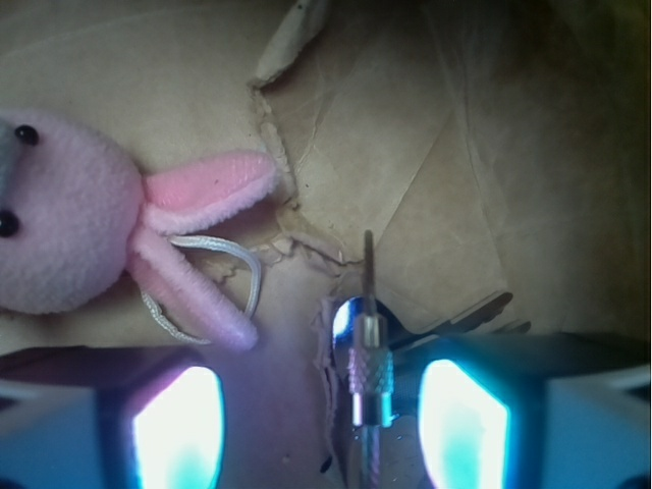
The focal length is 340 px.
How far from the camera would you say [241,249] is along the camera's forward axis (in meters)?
0.069

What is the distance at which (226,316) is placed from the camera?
0.068 meters

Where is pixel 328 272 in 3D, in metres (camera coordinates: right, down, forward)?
(0.005, 0.006, 0.083)

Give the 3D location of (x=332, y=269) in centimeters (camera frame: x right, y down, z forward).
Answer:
(0.6, 0.5, 8.3)

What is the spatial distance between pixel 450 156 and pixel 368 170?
23 mm

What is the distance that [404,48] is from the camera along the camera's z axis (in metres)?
0.085

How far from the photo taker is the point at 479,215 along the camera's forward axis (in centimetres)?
8.7

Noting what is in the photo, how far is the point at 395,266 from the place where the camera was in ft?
0.279

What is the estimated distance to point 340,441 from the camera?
8.1 centimetres

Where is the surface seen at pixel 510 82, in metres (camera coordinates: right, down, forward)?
(0.050, -0.042, 0.080)

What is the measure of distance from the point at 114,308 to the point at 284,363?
42 mm

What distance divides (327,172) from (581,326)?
3.00 inches

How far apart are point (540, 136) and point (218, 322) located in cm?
8.9

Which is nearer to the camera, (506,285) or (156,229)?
(156,229)

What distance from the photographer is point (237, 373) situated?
3.12 inches

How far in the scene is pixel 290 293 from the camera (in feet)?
0.269

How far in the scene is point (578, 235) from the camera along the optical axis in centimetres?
8.0

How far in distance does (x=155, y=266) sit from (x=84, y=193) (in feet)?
0.060
